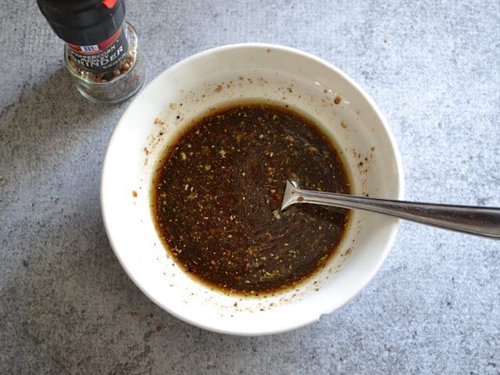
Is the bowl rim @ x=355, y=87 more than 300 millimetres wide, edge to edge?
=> No
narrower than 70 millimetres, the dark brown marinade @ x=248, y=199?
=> No
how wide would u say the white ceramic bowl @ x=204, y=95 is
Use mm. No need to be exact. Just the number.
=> 161
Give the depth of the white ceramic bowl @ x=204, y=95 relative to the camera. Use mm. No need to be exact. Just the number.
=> 483
